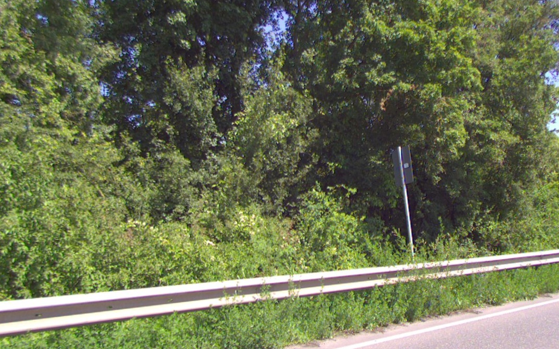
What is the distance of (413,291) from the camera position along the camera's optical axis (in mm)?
7886

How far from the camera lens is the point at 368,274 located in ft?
24.8

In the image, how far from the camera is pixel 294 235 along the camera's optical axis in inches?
409

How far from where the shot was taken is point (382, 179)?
13.1 meters

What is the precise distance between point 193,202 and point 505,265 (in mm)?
6617

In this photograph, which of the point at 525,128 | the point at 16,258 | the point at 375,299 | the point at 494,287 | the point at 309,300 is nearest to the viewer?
the point at 16,258

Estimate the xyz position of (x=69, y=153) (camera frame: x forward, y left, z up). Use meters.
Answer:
(8.67, 3.47, 0.33)

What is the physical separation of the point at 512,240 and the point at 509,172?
2130mm

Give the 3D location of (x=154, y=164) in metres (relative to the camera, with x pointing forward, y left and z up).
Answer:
(11.32, 2.70, 0.19)

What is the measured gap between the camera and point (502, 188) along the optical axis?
16428 mm

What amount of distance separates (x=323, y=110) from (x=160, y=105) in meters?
3.76

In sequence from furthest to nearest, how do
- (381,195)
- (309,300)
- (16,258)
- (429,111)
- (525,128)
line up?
(525,128), (381,195), (429,111), (309,300), (16,258)

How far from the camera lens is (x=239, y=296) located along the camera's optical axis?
6.02 m

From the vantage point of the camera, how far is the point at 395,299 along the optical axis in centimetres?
793

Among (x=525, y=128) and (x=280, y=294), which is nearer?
(x=280, y=294)

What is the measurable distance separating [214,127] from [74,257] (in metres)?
5.75

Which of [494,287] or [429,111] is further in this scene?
[429,111]

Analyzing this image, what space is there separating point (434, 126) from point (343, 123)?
2270 millimetres

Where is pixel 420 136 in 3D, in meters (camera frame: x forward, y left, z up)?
(13.40, -3.63, 0.95)

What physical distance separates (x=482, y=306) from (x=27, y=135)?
318 inches

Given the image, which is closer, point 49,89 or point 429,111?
point 49,89

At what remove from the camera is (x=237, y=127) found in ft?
43.3

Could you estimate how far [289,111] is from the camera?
40.9 ft
